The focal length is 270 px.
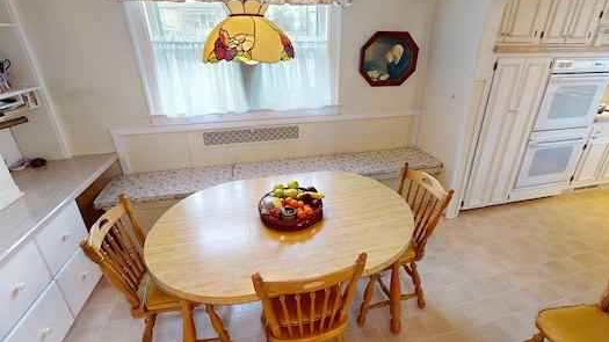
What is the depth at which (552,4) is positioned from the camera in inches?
85.1

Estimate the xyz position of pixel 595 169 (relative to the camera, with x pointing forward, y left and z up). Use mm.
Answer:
(2898, -3230, 17)

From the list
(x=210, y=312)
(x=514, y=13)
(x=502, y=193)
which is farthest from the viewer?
(x=502, y=193)

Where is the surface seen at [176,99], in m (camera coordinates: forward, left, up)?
(2.38, 1.09, 0.63)

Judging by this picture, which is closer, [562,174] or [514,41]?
[514,41]

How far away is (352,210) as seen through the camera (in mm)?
1579

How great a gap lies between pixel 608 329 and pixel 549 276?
1.00 metres

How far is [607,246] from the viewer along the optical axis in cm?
226

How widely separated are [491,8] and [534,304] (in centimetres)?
209

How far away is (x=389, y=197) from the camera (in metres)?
1.68

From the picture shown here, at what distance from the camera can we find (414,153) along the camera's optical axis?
113 inches

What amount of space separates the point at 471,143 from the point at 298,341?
2201 mm

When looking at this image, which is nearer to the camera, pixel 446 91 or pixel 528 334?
pixel 528 334

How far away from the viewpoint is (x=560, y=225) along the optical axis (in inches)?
99.9

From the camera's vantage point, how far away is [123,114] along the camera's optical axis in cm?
237

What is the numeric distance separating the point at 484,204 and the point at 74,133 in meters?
3.83

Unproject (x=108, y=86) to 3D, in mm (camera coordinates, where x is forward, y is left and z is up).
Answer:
(2253, 1577, 692)

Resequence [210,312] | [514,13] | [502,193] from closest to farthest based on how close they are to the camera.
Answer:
[210,312] → [514,13] → [502,193]

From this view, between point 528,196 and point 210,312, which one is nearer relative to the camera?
point 210,312

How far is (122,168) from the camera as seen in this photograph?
255 cm

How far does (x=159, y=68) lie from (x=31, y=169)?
1193 millimetres

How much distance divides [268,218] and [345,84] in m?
1.71

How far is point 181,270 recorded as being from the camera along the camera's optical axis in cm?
121
